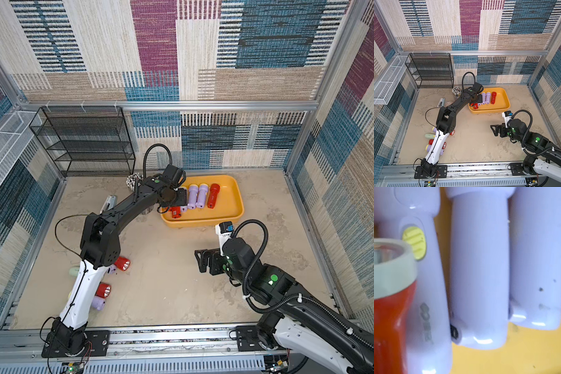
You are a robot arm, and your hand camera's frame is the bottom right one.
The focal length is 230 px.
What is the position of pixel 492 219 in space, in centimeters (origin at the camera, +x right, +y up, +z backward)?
(1.2, 3.1, -13.1)

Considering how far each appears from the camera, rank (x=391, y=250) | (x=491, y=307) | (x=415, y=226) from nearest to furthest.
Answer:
(x=391, y=250), (x=415, y=226), (x=491, y=307)

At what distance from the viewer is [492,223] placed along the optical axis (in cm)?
13.1

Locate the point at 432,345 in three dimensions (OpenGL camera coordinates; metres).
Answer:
(-0.019, -0.031, -0.120)

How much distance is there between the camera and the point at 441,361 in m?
0.125

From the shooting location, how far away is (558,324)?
0.158m

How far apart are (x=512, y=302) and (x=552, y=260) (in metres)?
0.032

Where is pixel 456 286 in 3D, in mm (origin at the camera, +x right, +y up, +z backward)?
(-8, -3, -136)

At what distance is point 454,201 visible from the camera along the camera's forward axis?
0.134 meters

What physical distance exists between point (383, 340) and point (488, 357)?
0.110m

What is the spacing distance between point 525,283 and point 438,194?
0.233 feet

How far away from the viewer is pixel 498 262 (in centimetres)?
13.6

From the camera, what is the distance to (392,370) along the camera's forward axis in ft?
0.298

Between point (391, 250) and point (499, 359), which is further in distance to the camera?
point (499, 359)

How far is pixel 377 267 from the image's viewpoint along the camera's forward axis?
0.076 m

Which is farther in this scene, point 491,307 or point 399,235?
point 491,307

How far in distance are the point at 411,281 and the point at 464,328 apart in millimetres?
54

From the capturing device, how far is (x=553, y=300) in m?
0.151

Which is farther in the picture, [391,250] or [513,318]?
[513,318]

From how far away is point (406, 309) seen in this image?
3.61 inches

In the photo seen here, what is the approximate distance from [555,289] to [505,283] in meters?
0.031

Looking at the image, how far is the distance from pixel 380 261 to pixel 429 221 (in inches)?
1.59

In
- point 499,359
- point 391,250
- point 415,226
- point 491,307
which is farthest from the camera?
point 499,359
